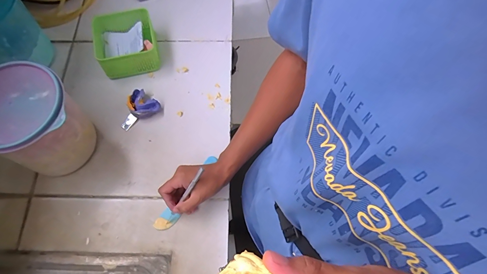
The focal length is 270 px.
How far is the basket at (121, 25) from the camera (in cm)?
63.8
